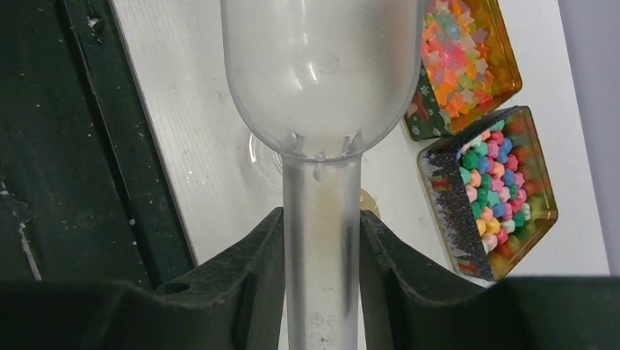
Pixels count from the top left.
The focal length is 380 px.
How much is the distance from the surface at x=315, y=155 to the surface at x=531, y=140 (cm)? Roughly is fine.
around 49 centimetres
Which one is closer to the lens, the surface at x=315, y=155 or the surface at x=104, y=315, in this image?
the surface at x=104, y=315
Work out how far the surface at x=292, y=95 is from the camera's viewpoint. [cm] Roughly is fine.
around 11 centimetres
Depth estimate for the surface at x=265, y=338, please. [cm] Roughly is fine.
around 10 centimetres
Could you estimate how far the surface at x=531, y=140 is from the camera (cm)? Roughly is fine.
around 50 centimetres
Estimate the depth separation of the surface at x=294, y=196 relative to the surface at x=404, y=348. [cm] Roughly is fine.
around 5 centimetres
